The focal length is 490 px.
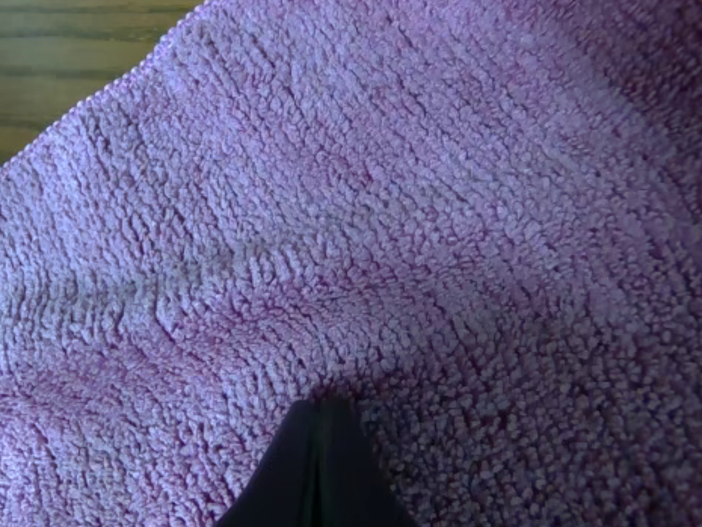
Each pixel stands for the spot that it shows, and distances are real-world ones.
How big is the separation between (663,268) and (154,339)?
96mm

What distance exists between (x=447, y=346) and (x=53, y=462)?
0.087 metres

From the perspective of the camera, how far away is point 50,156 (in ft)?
0.377

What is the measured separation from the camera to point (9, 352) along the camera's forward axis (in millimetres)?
108

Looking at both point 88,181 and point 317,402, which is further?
point 88,181

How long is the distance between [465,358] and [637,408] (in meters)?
0.028

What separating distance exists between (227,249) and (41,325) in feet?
0.158

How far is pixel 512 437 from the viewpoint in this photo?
0.085 m

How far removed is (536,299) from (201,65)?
88 millimetres

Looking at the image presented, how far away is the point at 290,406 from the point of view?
89 millimetres

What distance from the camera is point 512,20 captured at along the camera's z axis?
0.319ft

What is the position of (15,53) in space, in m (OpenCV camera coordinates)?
(-0.095, -0.060, 0.131)

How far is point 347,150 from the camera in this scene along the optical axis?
0.330ft

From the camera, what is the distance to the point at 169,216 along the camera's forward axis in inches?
4.17

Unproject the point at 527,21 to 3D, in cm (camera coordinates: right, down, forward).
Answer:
(3.4, -4.7, 9.7)

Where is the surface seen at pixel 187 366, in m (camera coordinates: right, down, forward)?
(-0.034, 0.021, 0.098)

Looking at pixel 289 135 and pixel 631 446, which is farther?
pixel 289 135

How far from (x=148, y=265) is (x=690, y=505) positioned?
0.107 metres

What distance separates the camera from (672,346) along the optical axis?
0.272 ft

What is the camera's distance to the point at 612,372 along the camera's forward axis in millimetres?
84

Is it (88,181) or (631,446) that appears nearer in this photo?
(631,446)
